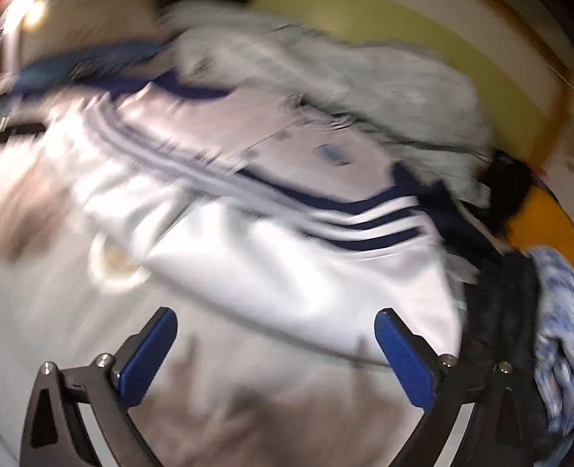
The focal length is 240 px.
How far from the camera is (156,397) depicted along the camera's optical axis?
3.72 inches

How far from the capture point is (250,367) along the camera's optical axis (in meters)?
0.123

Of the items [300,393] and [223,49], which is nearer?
[300,393]

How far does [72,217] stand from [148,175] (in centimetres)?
9.7

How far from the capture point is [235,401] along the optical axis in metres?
0.109

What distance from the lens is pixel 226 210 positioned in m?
0.200

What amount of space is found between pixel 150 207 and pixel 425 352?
197mm

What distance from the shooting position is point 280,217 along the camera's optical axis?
217mm

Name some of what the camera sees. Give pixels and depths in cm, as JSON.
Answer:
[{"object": "bedsheet", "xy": [239, 417], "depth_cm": 10.3}]

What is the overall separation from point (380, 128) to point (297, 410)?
62.2 centimetres

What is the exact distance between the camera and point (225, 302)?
0.144 metres

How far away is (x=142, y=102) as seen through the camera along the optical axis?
1.125 feet

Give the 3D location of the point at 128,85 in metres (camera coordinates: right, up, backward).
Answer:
(-0.381, 0.370, -0.400)

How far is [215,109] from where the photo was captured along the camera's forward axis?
1.412 ft

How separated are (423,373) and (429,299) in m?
0.133

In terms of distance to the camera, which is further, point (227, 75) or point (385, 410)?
point (227, 75)

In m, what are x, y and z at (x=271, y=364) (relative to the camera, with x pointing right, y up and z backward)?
(-0.009, -0.080, -0.129)

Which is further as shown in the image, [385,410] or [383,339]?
[385,410]
